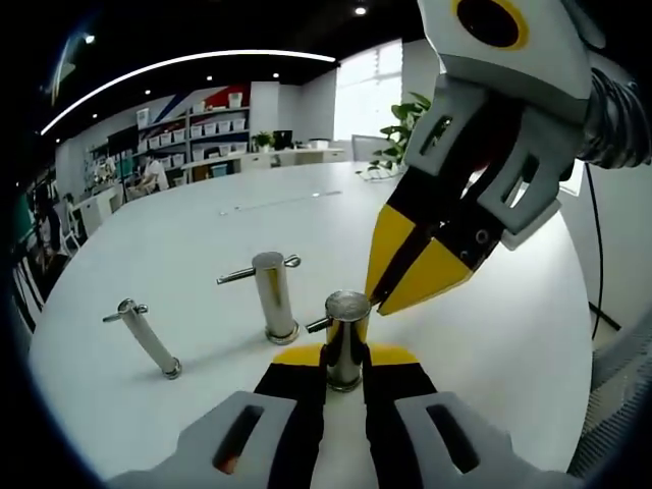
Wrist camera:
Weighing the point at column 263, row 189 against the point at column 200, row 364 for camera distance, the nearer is the point at column 200, row 364.
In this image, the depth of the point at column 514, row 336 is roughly 135 mm.
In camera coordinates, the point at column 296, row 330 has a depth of 150 mm.
